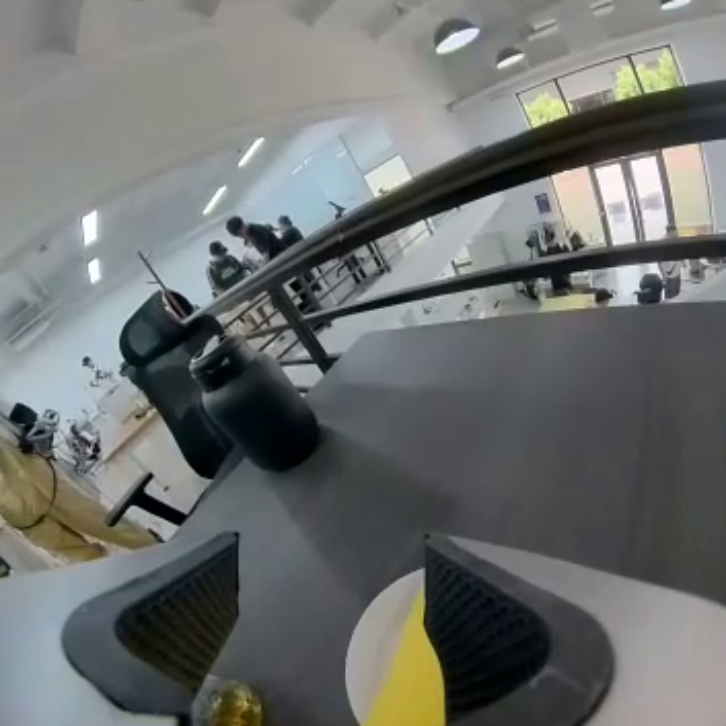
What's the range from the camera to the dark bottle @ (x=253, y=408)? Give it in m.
Maybe 0.431 m.
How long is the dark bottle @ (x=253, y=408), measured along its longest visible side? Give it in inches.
8.6 in, roughly.
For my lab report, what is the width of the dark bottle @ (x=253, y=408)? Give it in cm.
Roughly 12.8 cm.
